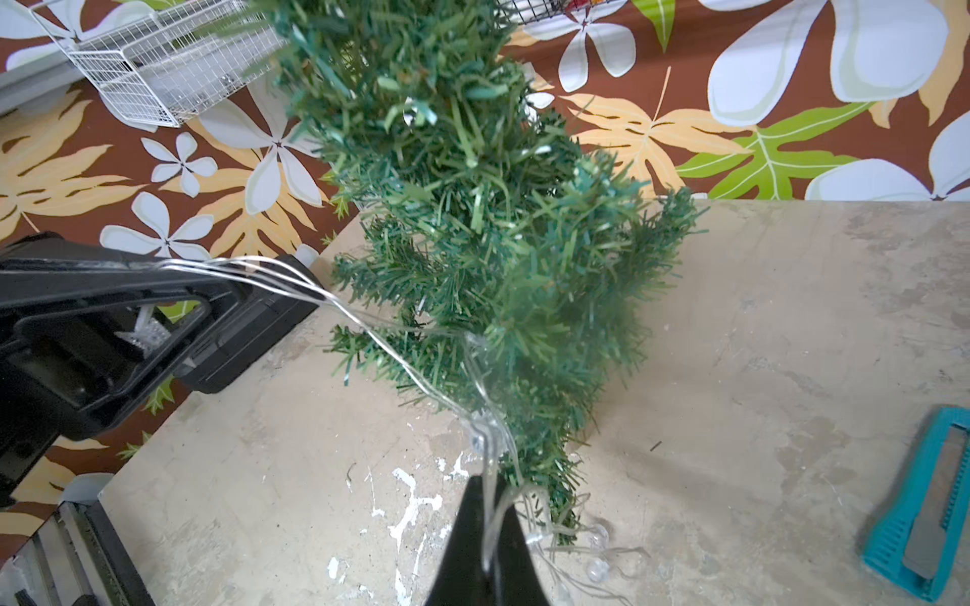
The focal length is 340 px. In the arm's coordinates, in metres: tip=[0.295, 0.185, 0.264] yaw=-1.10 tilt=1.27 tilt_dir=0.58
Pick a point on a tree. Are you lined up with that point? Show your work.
Tree: at (520, 247)
Where the gripper would land, going straight down: below the picture
Error right in the picture ≈ 0.019 m
Error up in the picture ≈ 0.081 m
Picture right, in the arm's axes = (cos(yaw), sin(yaw)) = (cos(-1.10), sin(-1.10)) = (0.454, -0.891)
Picture up, in the arm's axes = (-sin(yaw), cos(yaw)) = (0.891, 0.454)
Move = error right · picture right + error up · picture up = 0.019 · (0.454, -0.891) + 0.081 · (0.891, 0.454) = (0.081, 0.020) m
New position = tip + move = (0.295, 0.185) + (0.081, 0.020) = (0.376, 0.205) m
Length of the move = √(0.081² + 0.020²) = 0.083 m
Lined up (within 0.02 m)? 0.083 ≥ 0.02, so no
